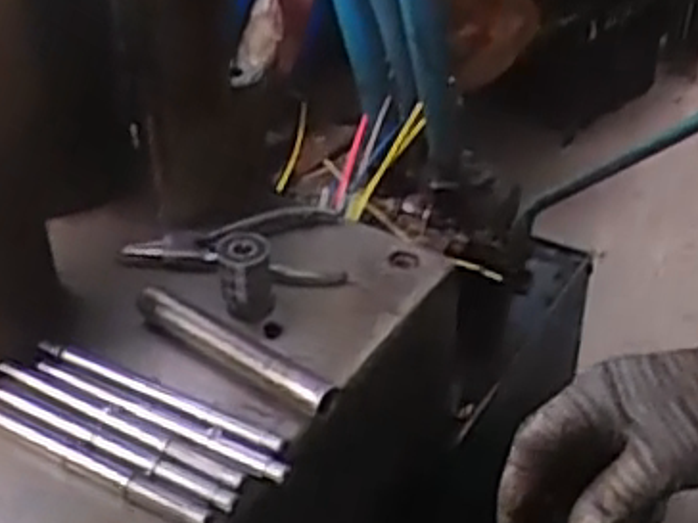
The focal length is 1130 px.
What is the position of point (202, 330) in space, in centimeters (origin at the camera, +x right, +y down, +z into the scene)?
(-8.3, 3.9, 64.7)

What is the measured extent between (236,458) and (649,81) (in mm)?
1405

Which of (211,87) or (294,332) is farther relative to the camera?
(211,87)

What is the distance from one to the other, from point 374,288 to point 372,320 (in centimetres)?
2.8

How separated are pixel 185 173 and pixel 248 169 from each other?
0.042 meters

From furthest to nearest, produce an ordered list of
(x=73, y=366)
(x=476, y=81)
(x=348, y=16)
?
(x=476, y=81)
(x=348, y=16)
(x=73, y=366)

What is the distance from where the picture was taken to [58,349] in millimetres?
643

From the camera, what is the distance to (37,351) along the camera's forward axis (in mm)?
651

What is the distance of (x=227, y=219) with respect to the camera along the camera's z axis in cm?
75.8

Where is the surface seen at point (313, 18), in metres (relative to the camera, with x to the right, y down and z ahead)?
(-0.032, -0.222, 1.033)

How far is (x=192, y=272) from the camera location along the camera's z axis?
70.7cm

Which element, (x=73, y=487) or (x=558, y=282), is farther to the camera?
(x=558, y=282)

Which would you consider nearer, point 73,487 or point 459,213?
point 73,487

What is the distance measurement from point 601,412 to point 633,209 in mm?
1020

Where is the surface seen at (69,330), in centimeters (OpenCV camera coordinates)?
(-16.5, 4.1, 67.8)

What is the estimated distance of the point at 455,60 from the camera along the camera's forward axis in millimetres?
1401

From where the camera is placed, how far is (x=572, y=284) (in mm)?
994

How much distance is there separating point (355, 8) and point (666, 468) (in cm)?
46.6

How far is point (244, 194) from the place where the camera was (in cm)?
75.1

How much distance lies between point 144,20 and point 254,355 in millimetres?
227

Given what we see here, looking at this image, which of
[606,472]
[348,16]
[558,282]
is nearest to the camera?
[606,472]

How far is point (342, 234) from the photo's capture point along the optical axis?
751 mm

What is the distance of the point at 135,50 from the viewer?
71.8cm
